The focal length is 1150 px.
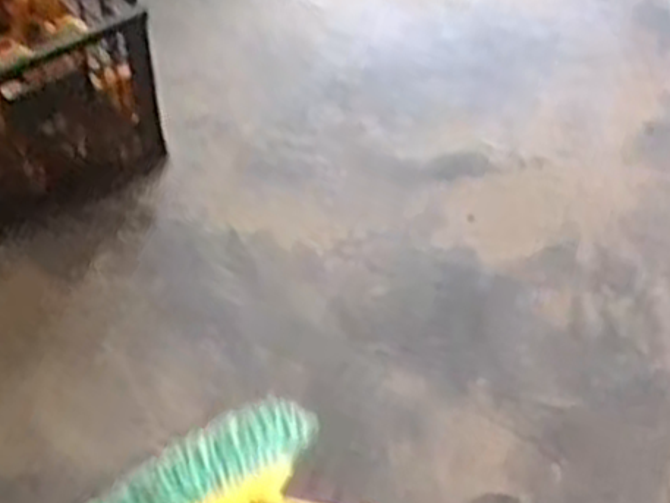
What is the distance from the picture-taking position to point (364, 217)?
1.703m

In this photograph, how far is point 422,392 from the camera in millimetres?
1470

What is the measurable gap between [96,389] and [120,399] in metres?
0.035

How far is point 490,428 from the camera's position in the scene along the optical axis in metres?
1.445

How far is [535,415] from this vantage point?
145.9cm

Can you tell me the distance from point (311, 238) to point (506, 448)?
0.434 m

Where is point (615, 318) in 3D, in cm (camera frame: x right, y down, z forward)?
(37.9, 9.1, 155.3)

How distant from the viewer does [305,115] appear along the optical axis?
181.2 centimetres

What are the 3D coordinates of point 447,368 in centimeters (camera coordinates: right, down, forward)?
(14.5, 15.1, 148.7)

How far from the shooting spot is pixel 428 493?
1.422 m

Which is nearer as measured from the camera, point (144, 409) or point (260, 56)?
point (144, 409)

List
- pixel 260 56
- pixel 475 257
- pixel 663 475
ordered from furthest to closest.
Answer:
1. pixel 260 56
2. pixel 475 257
3. pixel 663 475

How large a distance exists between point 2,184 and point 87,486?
462mm

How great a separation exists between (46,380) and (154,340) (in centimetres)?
15.6

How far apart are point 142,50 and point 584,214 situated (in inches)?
27.98

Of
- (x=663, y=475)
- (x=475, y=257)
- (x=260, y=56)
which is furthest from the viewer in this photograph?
(x=260, y=56)

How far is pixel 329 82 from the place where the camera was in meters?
1.821

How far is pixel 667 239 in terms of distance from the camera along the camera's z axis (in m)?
1.701

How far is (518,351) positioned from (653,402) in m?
0.181

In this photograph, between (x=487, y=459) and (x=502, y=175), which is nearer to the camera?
(x=487, y=459)

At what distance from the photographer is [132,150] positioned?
1694 mm

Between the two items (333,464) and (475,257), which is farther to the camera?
(475,257)

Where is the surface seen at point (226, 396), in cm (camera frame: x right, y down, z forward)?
(-14.4, 19.2, 153.8)
